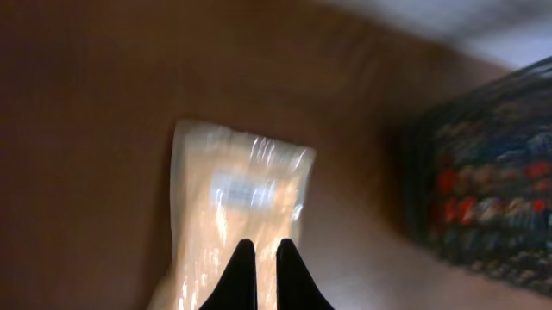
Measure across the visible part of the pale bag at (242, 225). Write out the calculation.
True size: about 14.4 cm
Edges: (170, 215), (299, 234)
Size in pixels = sqrt((299 - 170)^2 + (234 - 215)^2) = 130 px
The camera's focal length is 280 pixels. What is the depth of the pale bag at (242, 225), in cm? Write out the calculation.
Depth = focal length * true size / size in pixels = 280 * 14.4 / 130 = 31.0 cm
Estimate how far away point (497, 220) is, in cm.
31.0
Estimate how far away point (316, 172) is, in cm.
34.8
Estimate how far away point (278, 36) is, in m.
0.347
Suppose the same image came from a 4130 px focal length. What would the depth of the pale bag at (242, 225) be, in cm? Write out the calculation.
Depth = focal length * true size / size in pixels = 4130 * 14.4 / 130 = 457.5 cm
